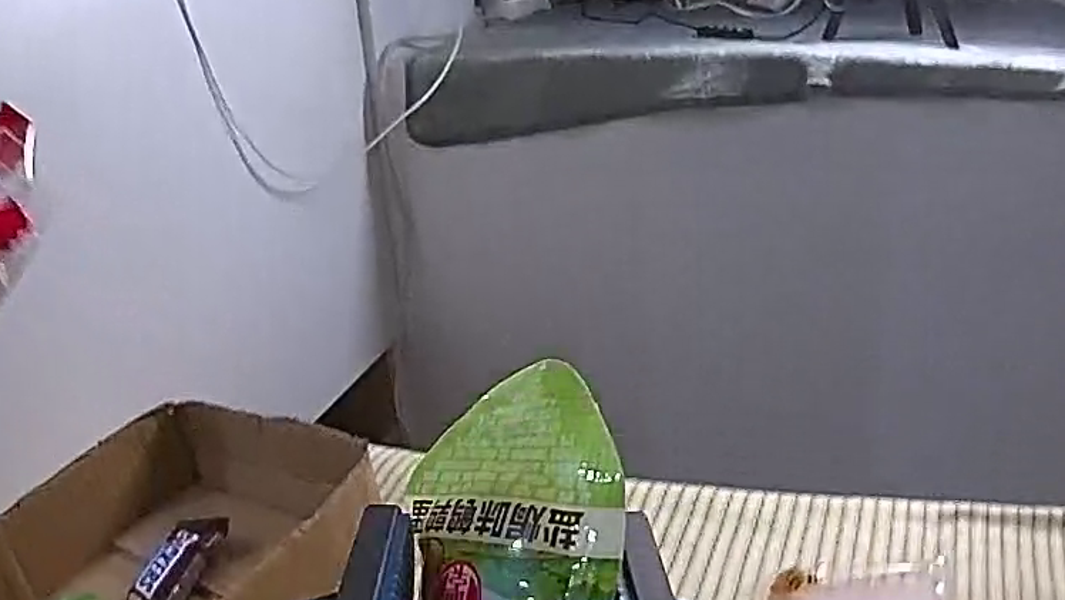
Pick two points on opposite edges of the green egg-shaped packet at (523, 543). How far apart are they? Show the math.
Actual size ≈ 2.6 cm
Opposite edges: (416, 540), (624, 546)
Size in pixels = √((624 − 416)² + (546 − 540)²) = 208 px
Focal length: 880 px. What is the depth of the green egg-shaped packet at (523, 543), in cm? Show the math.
Depth = focal length × actual size / size in pixels = 880 × 2.6 / 208 = 11.0 cm
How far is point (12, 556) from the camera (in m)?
0.42
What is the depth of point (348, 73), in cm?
87.7
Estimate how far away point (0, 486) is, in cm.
50.3
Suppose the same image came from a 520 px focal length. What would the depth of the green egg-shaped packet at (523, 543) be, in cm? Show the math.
Depth = focal length × actual size / size in pixels = 520 × 2.6 / 208 = 6.5 cm
